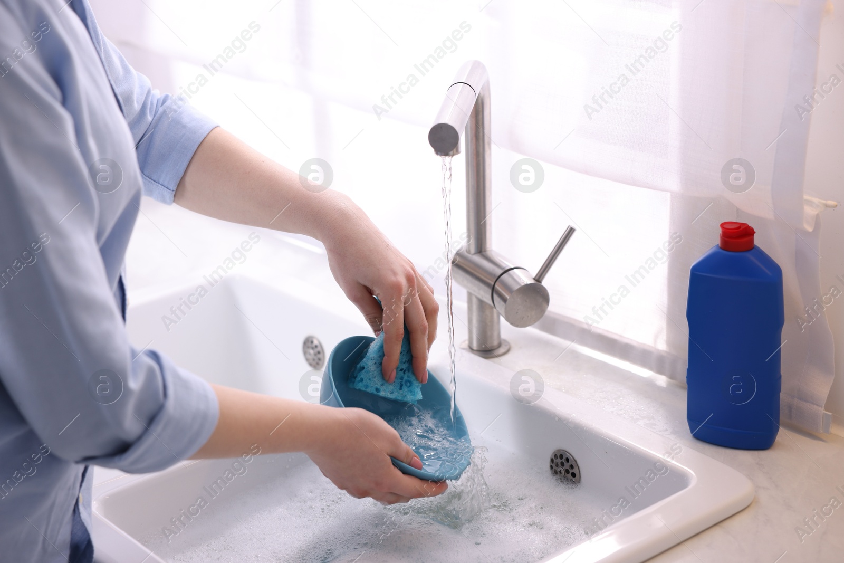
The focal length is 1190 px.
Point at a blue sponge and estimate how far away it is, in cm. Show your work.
Position in the image: (375, 378)
Endpoints: (358, 362), (421, 388)
Size in pixels = √((421 - 358)² + (388 - 362)²) = 68 px
True size ≈ 6.5 cm
Distance = focal length × true size / size in pixels = 1190 × 6.5 / 68 = 113.8 cm
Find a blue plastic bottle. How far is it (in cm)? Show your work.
Position in the image: (735, 343)
Endpoints: (734, 447), (735, 223)
Size in pixels = √((735 - 734)² + (447 - 223)²) = 224 px
True size ≈ 20.4 cm
Distance = focal length × true size / size in pixels = 1190 × 20.4 / 224 = 108.4 cm
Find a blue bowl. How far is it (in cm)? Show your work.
Position in the image: (397, 410)
Endpoints: (328, 358), (468, 464)
Size in pixels = √((468 - 328)² + (464 - 358)²) = 176 px
True size ≈ 17.1 cm
Distance = focal length × true size / size in pixels = 1190 × 17.1 / 176 = 115.6 cm
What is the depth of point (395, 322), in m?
1.086
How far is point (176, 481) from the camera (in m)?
1.169
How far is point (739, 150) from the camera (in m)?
1.102
